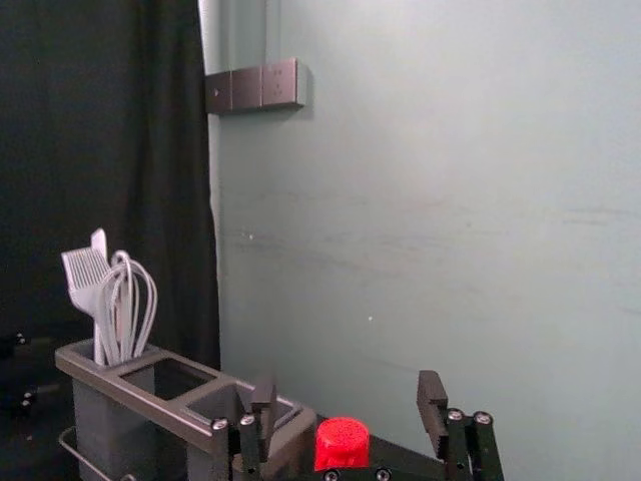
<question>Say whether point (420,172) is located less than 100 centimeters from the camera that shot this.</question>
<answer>Yes</answer>
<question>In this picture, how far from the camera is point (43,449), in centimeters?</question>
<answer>Looks like 44.4 centimeters.</answer>
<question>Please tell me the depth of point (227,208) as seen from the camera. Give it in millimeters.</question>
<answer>Its depth is about 983 millimeters.</answer>
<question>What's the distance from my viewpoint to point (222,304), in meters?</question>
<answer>Its depth is about 1.027 meters.</answer>
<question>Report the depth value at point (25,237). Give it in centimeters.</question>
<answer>74.0 centimeters from the camera.</answer>
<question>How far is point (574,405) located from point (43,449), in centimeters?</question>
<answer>It comes to 74.9 centimeters.</answer>
